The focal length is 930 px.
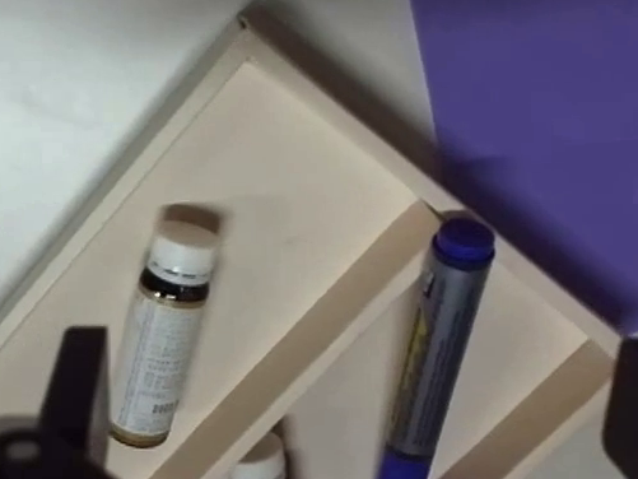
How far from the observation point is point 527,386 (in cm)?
36.2

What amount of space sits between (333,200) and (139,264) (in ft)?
0.23

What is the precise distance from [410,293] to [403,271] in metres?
0.02

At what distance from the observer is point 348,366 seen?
0.34 m

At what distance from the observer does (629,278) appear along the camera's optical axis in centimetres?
35.3

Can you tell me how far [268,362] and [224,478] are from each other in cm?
4.7

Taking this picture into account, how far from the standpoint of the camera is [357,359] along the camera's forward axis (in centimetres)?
34.4

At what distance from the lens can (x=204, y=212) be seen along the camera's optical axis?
1.025 feet

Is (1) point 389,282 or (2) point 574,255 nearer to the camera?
(1) point 389,282

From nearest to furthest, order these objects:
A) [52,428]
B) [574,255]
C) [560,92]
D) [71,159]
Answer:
[52,428], [71,159], [560,92], [574,255]

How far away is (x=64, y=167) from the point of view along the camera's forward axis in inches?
11.73

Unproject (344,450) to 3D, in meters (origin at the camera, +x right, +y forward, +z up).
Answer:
(0.009, 0.359, -0.080)

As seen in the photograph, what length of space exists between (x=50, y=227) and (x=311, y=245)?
8.9cm

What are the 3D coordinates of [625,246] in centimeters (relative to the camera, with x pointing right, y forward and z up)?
(10.6, 34.7, -0.3)

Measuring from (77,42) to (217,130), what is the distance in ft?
0.17

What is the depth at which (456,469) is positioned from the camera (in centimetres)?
36.9

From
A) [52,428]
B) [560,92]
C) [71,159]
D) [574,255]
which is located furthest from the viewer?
[574,255]

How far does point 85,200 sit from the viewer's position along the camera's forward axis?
30.4 cm

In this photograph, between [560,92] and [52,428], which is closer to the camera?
[52,428]

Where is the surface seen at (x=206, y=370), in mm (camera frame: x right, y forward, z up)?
(-41, 335, -47)

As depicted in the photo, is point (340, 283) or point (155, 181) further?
point (340, 283)

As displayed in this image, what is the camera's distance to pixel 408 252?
322mm

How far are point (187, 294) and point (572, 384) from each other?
0.489 ft
